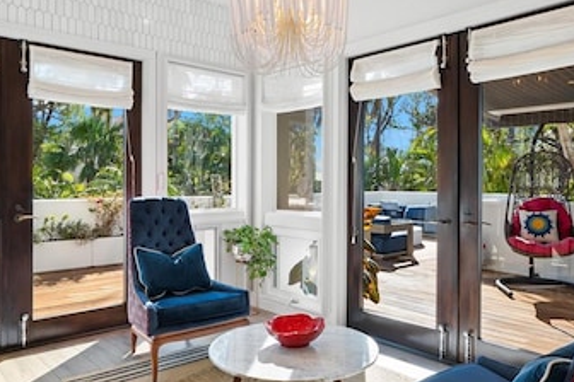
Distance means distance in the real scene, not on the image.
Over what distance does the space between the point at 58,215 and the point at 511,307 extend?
3338mm

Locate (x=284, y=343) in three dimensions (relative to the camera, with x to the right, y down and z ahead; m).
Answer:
(-0.01, 0.75, 2.53)

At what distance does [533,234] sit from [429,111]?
1.09 metres

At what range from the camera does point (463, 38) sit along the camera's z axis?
3.27m

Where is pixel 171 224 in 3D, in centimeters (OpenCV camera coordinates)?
(-86, 25, 392)

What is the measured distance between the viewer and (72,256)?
415 centimetres

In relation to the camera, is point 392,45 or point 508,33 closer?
point 508,33

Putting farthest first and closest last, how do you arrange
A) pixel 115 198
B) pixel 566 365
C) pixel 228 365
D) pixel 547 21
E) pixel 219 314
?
1. pixel 115 198
2. pixel 219 314
3. pixel 547 21
4. pixel 228 365
5. pixel 566 365

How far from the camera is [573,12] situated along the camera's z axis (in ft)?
8.81

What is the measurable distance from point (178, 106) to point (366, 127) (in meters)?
1.72

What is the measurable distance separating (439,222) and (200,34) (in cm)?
274

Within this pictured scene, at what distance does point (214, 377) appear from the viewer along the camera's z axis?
320cm

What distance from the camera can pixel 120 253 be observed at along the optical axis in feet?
14.3

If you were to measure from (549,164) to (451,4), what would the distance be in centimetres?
123

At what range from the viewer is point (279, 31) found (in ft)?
8.31

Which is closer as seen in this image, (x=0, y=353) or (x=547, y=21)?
(x=547, y=21)

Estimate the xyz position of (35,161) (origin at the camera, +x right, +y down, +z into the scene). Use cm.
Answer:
(-186, -22, 390)

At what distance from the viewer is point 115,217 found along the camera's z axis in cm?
433

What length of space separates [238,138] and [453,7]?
8.17 ft

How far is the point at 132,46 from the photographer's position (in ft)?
14.0

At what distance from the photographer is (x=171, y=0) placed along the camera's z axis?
4486 mm

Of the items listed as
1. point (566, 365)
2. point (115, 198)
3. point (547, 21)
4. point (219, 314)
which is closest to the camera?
point (566, 365)

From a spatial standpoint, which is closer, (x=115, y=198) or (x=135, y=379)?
(x=135, y=379)
